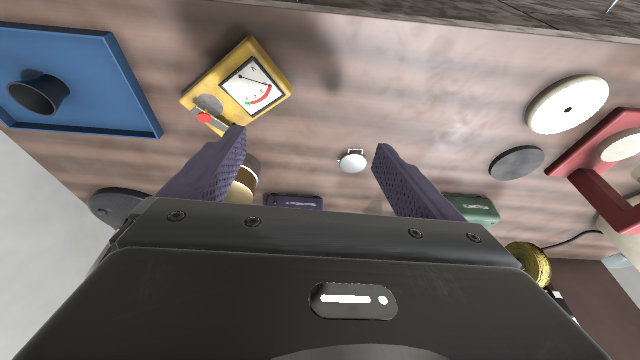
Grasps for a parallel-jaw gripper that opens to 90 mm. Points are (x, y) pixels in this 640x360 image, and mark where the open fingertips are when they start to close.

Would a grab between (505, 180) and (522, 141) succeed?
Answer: Yes

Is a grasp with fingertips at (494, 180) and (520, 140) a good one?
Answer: Yes

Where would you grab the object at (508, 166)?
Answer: [[483, 176], [548, 145]]

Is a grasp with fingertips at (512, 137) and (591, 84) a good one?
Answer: No

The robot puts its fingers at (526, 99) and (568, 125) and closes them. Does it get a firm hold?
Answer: Yes

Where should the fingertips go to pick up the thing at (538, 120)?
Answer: [[522, 130], [607, 71]]

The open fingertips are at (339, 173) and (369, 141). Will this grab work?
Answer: Yes

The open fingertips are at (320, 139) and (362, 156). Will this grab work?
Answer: No

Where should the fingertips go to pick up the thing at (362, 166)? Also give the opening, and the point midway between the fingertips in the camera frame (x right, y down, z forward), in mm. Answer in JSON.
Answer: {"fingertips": [[329, 162], [373, 156]], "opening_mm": 68, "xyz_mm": [49, -32, 368]}

